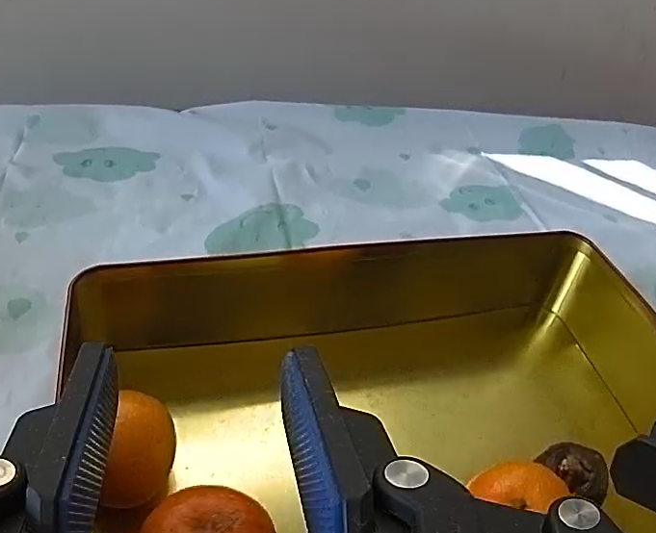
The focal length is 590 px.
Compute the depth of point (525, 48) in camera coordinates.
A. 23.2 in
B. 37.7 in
A.
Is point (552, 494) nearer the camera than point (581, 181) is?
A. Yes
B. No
A.
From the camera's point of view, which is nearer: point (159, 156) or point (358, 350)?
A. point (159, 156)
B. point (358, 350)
B.
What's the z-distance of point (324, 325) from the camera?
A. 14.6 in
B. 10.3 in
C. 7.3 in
B.
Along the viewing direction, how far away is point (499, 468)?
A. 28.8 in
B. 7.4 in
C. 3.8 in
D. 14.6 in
B.
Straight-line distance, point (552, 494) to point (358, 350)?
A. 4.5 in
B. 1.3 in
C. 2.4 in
A.
